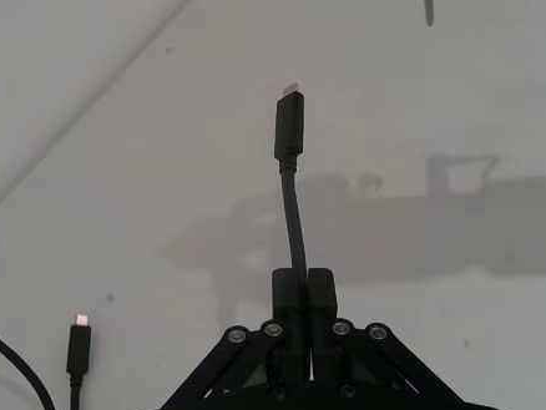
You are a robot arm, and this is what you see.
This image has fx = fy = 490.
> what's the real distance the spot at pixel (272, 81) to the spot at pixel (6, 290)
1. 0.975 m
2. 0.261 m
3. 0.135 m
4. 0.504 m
2.
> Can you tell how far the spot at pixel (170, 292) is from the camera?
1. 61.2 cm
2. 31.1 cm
2.
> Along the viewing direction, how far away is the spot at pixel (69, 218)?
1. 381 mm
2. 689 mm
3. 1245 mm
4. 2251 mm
1.
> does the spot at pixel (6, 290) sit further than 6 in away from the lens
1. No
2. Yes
2.
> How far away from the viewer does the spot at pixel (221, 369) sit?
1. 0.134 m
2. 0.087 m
1.
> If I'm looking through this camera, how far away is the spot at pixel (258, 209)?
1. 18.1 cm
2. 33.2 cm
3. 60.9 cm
2.
